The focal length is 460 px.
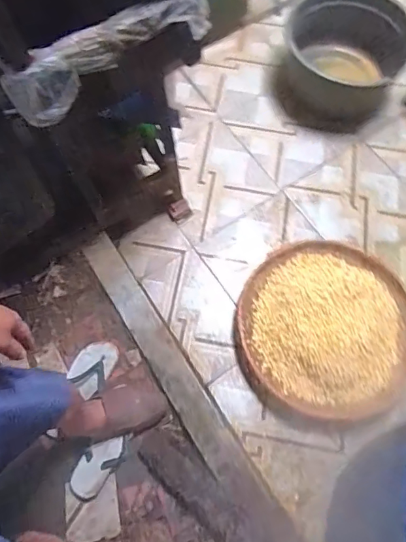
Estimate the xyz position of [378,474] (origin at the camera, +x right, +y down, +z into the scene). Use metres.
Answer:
(0.464, 0.524, 1.298)

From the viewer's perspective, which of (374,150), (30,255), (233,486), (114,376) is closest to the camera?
(233,486)

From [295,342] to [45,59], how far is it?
1.05 m

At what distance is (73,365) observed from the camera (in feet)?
4.42

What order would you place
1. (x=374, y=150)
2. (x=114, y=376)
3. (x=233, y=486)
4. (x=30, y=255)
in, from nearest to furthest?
(x=233, y=486) → (x=114, y=376) → (x=30, y=255) → (x=374, y=150)

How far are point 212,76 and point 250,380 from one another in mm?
1223

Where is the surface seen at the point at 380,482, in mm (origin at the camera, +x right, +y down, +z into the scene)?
(462, 539, 1287)

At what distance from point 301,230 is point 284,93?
0.62 meters

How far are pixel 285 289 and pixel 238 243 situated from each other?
241 millimetres

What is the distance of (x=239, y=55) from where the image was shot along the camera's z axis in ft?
6.14

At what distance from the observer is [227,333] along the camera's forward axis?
150.6 cm

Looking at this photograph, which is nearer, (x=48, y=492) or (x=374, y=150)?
(x=48, y=492)

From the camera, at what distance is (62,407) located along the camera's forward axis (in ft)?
2.84

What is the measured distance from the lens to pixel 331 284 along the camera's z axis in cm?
148.6

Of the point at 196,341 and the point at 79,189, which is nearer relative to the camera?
the point at 79,189

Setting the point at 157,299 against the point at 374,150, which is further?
the point at 374,150

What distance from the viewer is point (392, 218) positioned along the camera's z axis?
164.3cm

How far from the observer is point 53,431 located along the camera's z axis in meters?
1.25

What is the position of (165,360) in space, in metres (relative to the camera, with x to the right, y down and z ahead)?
(-0.108, 0.246, 1.356)

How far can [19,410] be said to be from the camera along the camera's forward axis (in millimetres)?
756

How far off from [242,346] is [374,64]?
1.26 metres

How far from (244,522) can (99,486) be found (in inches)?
14.78

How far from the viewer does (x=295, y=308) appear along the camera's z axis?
147.5cm
